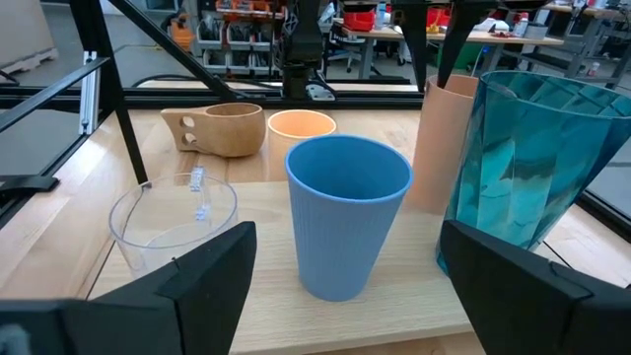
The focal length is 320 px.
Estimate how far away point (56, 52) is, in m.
3.637
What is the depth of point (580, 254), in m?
0.365
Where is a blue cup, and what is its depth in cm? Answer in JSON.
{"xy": [349, 174], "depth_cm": 24.8}
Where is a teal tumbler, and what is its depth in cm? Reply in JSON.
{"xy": [548, 131], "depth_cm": 17.3}
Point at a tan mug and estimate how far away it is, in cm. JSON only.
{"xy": [220, 129], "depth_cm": 45.8}
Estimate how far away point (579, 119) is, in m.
0.164
